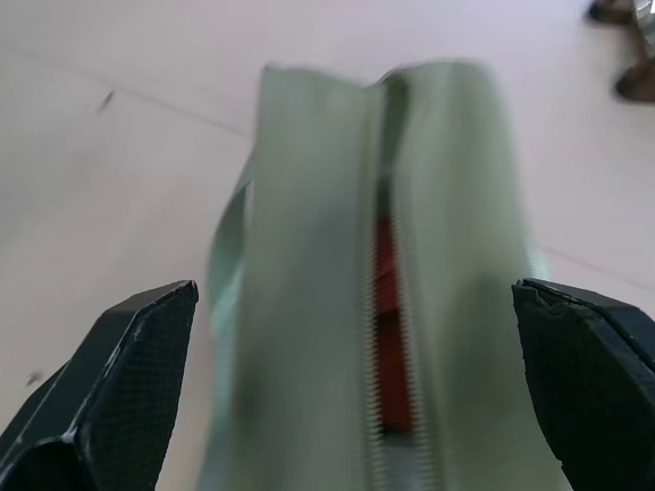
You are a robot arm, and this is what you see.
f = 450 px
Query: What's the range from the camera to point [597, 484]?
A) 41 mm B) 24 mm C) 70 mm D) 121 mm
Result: C
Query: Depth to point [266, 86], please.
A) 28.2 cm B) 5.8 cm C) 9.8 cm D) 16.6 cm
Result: D
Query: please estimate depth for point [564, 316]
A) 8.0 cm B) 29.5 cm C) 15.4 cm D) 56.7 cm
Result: A
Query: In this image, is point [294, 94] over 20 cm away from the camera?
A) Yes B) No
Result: B
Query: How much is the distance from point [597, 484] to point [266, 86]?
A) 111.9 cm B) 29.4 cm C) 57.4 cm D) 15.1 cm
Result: D
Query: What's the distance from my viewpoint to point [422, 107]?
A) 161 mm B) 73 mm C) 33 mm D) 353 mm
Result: A
